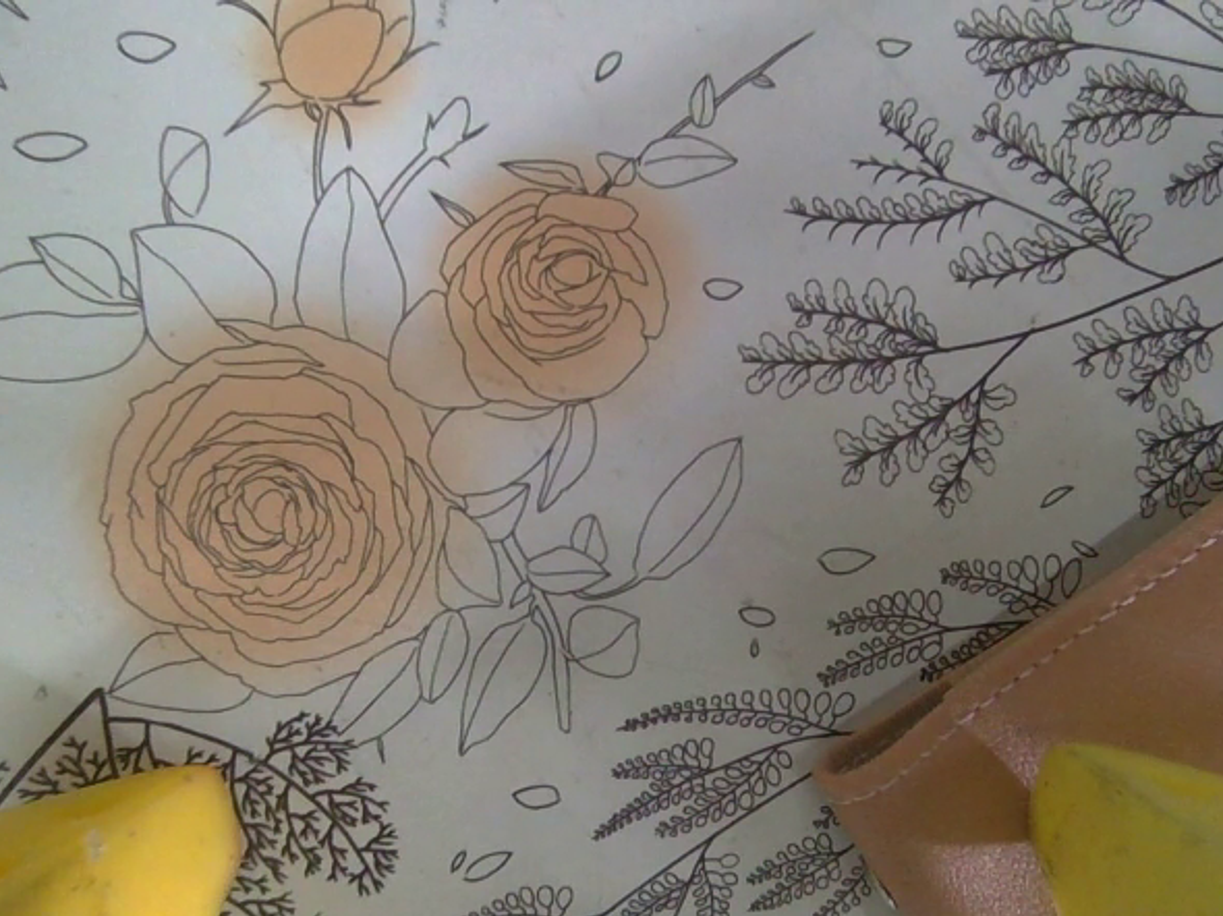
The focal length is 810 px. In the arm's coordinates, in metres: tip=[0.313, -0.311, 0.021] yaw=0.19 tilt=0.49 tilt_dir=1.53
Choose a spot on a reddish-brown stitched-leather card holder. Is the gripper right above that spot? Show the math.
Reddish-brown stitched-leather card holder: pixel (1151, 664)
Where the gripper would land: (622, 779)
Offset right in the image ≈ 0.063 m
Offset up in the image ≈ 0.014 m
Image right, in the arm's axes = (cos(yaw), sin(yaw)) = (cos(0.19), sin(0.19)) = (0.982, 0.189)
Image up, in the arm's axes = (-sin(yaw), cos(yaw)) = (-0.189, 0.982)
Move = offset right · image right + offset up · image up = 0.063 · (0.982, 0.189) + 0.014 · (-0.189, 0.982) = (0.059, 0.026) m
New position = tip + move = (0.313, -0.311) + (0.059, 0.026) = (0.372, -0.285) m
Distance to move = √(0.059² + 0.026²) = 0.064 m
Lined up (within 0.02 m)? 0.064 ≥ 0.02, so no
